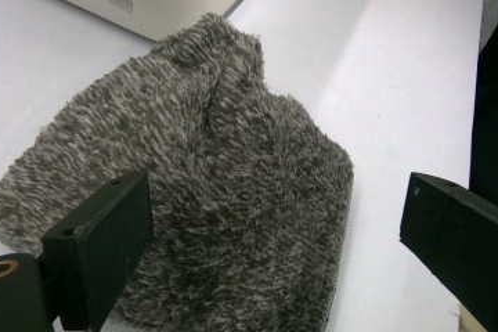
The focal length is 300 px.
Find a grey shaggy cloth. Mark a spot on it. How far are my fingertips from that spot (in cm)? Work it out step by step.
Where the fingertips would meet: pixel (276, 186), depth ≈ 11.4 cm
Grey shaggy cloth: pixel (186, 187), depth ≈ 10.7 cm
Ahead = object depth - fingertip depth = 10.7 - 11.4 = -0.7 cm
Right of the fingertips ≈ -3.3 cm
Down from the fingertips ≈ 0.0 cm
Straight-line distance = sqrt(ahead^2 + right^2 + down^2) = sqrt((-0.7)^2 + (-3.3)^2 + 0.0^2) = 3.4 cm
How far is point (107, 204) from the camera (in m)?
0.068
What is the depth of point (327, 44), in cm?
23.6
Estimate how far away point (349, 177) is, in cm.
15.4
